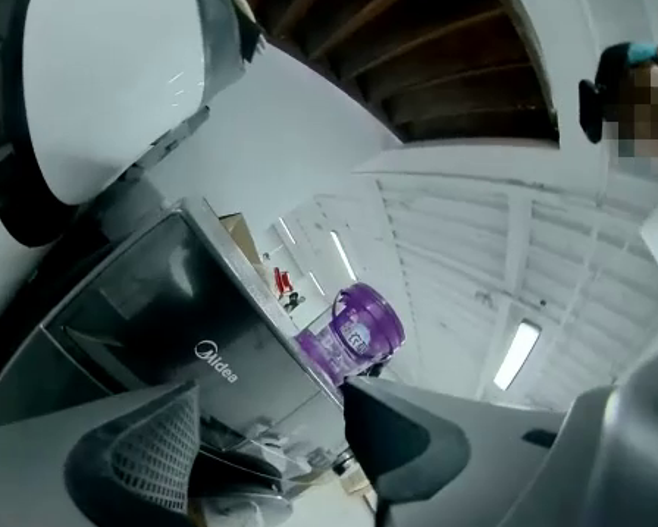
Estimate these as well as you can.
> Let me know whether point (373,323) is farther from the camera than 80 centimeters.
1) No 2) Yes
1
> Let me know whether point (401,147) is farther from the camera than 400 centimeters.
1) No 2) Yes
1
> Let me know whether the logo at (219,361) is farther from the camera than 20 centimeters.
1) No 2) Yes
1
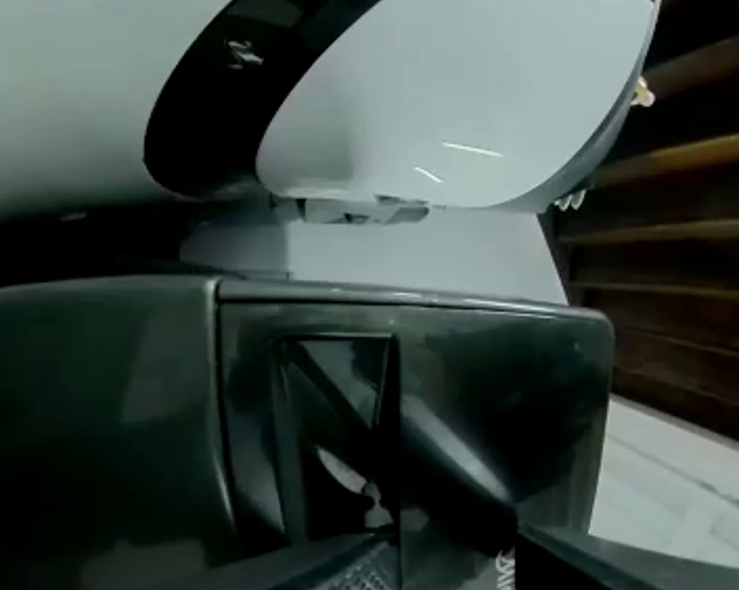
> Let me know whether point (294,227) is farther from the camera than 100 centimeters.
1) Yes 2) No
1
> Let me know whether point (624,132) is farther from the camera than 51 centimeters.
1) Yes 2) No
1
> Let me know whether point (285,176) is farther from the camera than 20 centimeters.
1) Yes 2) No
1
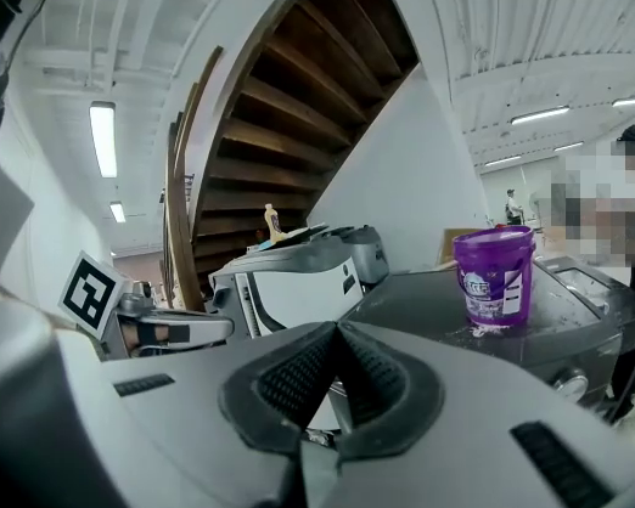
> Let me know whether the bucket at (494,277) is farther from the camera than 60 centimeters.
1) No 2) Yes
1
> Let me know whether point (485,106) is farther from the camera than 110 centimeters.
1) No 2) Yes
2
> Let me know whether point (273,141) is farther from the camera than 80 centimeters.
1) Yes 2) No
1
